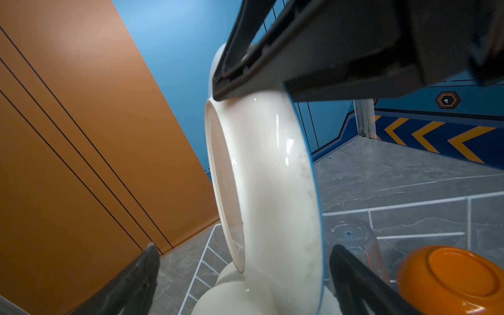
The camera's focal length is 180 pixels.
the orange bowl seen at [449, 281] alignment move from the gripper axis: right 23.4 centimeters; down 12.4 centimeters
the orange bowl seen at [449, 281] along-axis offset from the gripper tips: 5.6 centimeters
